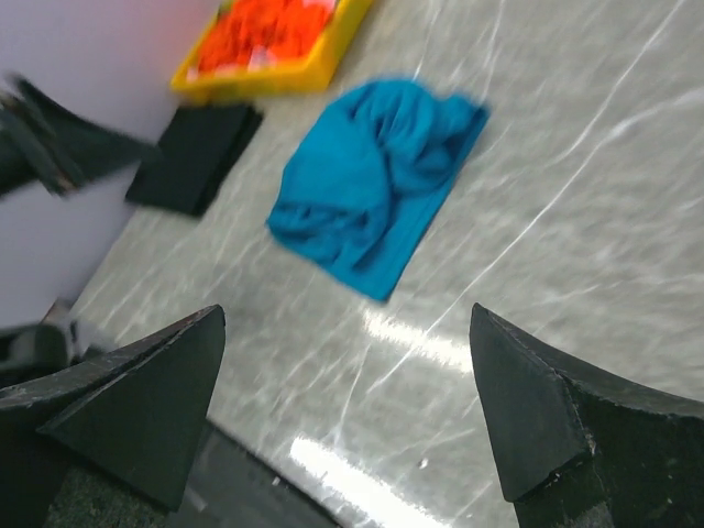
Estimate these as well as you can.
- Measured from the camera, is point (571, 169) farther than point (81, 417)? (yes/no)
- yes
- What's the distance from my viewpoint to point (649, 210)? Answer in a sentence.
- The z-distance from the camera to point (649, 210) is 36.8 centimetres.
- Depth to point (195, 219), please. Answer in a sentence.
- The range from the camera to point (195, 219) is 68.5 centimetres.
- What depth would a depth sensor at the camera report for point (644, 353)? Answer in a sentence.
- From the viewpoint of this photo, point (644, 353) is 32.3 centimetres away.
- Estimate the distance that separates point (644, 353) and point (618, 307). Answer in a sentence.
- Measured point to point, point (644, 353) and point (618, 307) are 4.0 centimetres apart.
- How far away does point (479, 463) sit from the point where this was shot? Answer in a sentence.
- The photo places point (479, 463) at a depth of 34.1 centimetres.
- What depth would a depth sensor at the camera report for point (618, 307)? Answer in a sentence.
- The distance between the lens and point (618, 307) is 34.5 centimetres.
